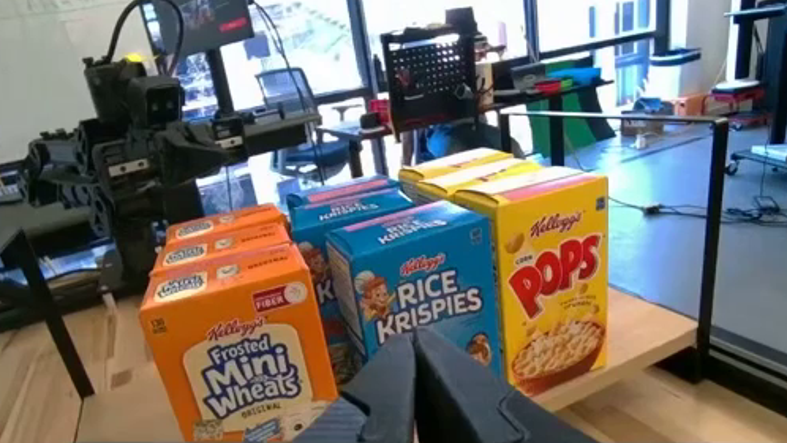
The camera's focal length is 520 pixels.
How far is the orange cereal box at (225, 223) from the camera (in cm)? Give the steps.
Real size: about 7.1 cm
Edge pixels: (167, 234), (281, 213)
Apparent size = sqrt((281 - 167)^2 + (234 - 213)^2) = 116 px
Distance from the camera = focal length * real size / apparent size = 520 * 7.1 / 116 = 31.8 cm
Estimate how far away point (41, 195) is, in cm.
81.6
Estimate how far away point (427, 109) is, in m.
2.549
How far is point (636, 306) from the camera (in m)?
0.379
